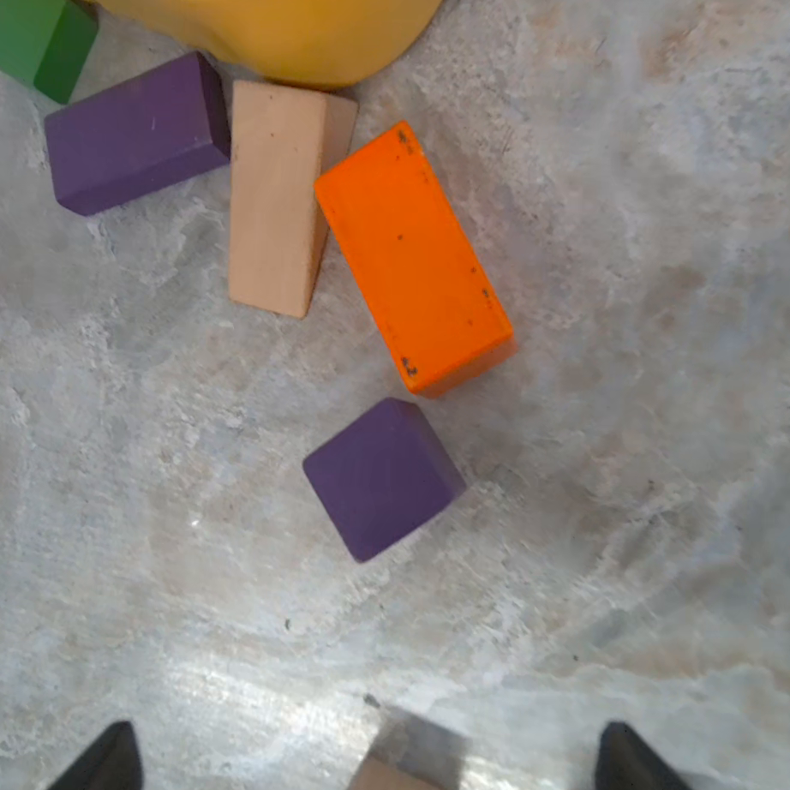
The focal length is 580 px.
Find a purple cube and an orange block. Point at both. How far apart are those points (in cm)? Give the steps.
Purple cube: pixel (378, 476), depth ≈ 15.3 cm
Orange block: pixel (411, 257), depth ≈ 14.8 cm
Offset in the image plane ≈ 5.3 cm
Depth offset = 15.3 - 14.8 = 0.5 cm
Distance = sqrt(offset in the image plane^2 + depth offset^2) = sqrt(5.3^2 + 0.5^2) = 5.3 cm
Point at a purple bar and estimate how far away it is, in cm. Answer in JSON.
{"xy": [134, 134], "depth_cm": 18.2}
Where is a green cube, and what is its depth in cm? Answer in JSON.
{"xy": [36, 34], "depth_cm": 19.8}
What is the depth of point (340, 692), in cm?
18.4
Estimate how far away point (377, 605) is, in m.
0.18
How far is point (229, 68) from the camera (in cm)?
19.4
